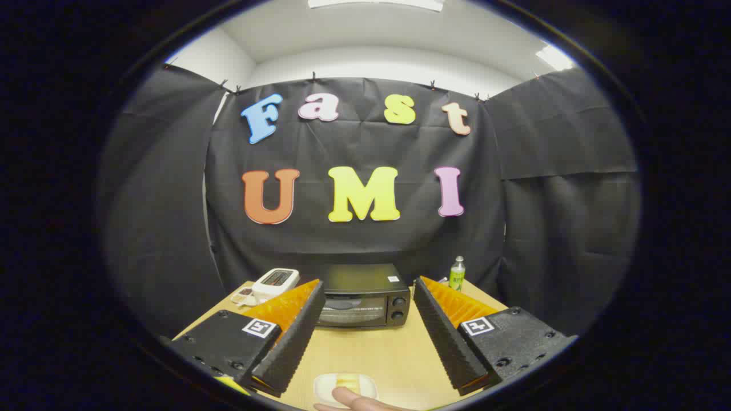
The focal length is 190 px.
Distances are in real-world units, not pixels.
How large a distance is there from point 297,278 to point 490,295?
118.8cm

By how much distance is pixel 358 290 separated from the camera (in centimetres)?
45.7

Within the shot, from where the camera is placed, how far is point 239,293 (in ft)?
1.99

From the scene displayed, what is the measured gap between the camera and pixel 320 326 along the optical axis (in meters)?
0.47

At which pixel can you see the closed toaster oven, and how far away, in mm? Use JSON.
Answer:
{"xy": [364, 295], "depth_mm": 445}

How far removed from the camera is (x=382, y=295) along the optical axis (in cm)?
44.9

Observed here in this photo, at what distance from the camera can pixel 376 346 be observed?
0.40 m

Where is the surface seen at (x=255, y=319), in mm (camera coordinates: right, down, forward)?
(-58, 62, 67)

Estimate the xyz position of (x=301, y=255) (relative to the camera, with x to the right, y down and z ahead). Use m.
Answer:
(-0.323, 0.230, 0.826)

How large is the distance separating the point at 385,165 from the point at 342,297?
30.58 inches

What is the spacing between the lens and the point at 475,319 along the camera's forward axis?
0.07 m

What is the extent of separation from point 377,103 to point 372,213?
791mm

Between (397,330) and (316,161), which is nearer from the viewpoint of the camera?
(397,330)

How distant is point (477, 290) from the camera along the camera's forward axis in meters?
0.66

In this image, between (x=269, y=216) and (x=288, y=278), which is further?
(x=269, y=216)

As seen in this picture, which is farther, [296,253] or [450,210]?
[450,210]

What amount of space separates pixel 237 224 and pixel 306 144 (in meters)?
0.61

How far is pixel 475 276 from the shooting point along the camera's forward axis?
3.108ft
